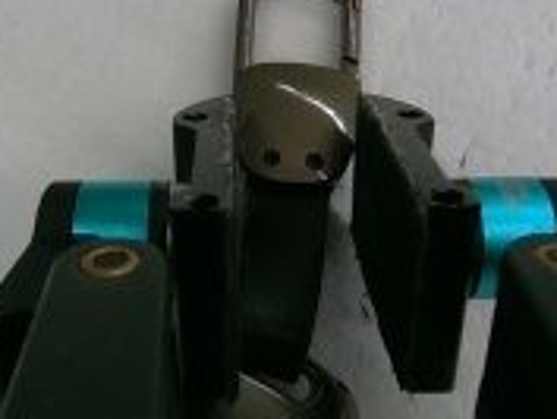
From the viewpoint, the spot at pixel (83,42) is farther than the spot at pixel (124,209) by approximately 3.8 centimetres.
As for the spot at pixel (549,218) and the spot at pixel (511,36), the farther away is the spot at pixel (511,36).
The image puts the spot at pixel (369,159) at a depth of 9.6 centimetres.
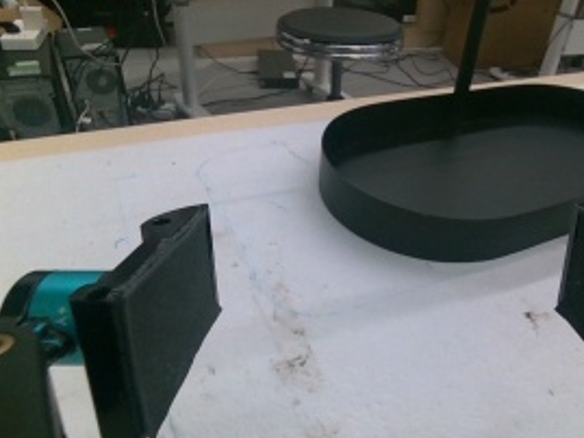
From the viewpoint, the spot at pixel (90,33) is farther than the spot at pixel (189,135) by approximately 118.4 centimetres.
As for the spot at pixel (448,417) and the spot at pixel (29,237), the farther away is the spot at pixel (29,237).
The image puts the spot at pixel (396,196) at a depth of 31.9 centimetres.
